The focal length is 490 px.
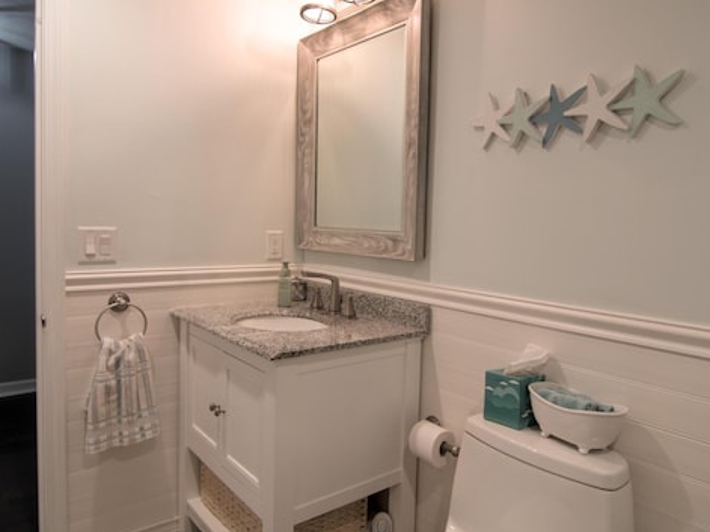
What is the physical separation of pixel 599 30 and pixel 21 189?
3554 mm

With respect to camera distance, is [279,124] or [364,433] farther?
[279,124]

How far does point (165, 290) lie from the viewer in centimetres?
196

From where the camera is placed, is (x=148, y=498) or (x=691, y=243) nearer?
(x=691, y=243)

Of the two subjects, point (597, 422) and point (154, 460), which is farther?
point (154, 460)

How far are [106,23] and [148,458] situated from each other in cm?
164

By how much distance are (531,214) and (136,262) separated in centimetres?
144

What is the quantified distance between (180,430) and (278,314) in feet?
2.00

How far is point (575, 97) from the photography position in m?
1.22

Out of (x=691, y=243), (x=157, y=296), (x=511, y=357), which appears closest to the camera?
(x=691, y=243)

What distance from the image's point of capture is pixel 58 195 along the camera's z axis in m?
1.73

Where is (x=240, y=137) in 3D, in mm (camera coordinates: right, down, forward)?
(-488, -552, 2092)

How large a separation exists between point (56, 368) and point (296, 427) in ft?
3.11

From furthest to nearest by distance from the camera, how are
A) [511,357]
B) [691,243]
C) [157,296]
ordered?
[157,296] → [511,357] → [691,243]

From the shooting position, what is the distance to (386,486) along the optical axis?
5.38 ft

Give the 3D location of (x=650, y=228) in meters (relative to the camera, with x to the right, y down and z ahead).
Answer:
(0.69, -0.09, 1.10)

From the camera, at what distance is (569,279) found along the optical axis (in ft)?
4.17

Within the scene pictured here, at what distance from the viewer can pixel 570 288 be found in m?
1.27

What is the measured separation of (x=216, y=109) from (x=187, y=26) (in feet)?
1.07

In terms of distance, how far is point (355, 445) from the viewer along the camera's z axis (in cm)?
155

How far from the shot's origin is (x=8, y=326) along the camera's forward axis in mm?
3385

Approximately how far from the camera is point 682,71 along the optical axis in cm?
102

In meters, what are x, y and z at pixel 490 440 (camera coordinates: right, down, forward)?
(0.34, 0.44, 1.23)
